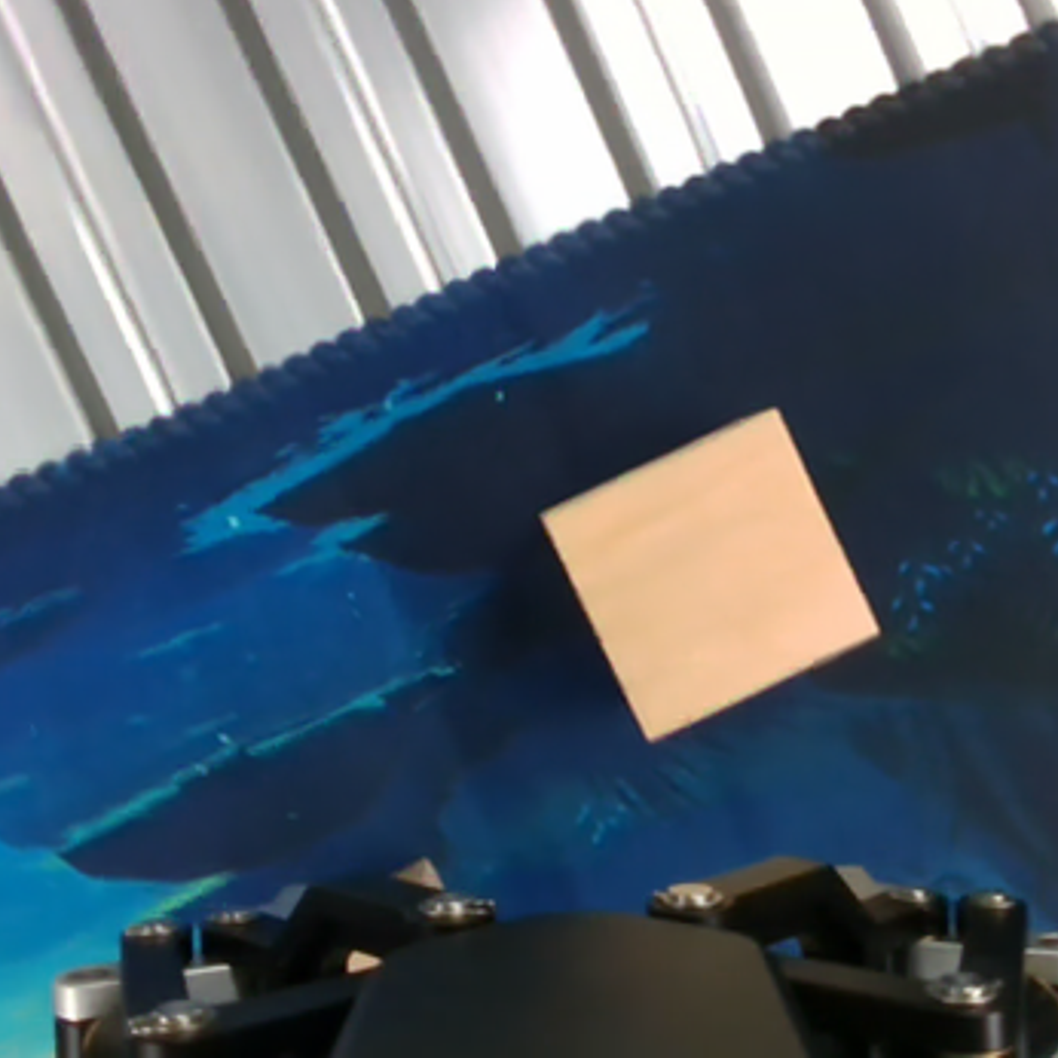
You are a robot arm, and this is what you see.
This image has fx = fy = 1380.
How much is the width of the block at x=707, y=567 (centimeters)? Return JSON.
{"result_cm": 6.1}

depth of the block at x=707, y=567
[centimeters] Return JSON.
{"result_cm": 32.4}

